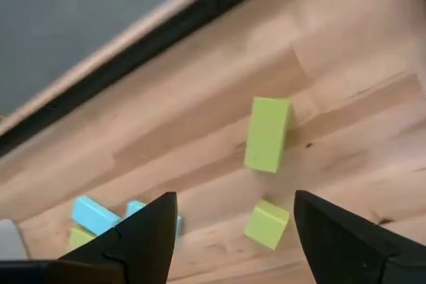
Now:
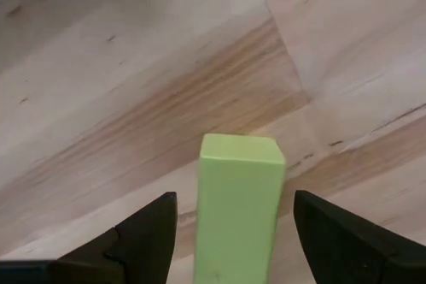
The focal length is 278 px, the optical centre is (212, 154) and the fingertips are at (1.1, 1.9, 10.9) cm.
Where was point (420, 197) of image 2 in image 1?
[375, 139]
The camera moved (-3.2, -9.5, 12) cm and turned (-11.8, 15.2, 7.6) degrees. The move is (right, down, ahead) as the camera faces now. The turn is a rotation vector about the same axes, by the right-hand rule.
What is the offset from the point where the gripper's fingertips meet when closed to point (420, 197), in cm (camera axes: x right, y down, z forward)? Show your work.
Same point in image 1: (375, 139)
Lens distortion: small
With the camera's turn undone = (375, 139) rotated by (11.8, -15.2, -7.6) degrees = (285, 69)
Disparity in x = 285 - 420 = -135 px
Pixels from centre = 285 - 212 = 73 px
Depth = (focal length * move right - pixels from centre * move ahead) / disparity = (278 * (-3.2) - 73 * 12) / (-135) = (-889.6 - 876) / (-135) = -1765.6 / (-135) = 13.1 cm
Right of the camera = (x - centre x) * depth / focal length = (420 - 212) * 13.1 / 278 = 9.8 cm
Down from the camera = (y - centre y) * depth / focal length = (197 - 154) * 13.1 / 278 = 2.0 cm
From the fingertips = (right, down, depth) - fingertips = (9.8, 2.0, 13.1) - (1.1, 1.9, 10.9) = (8.7, 0.1, 2.2) cm
Between the fingers? no
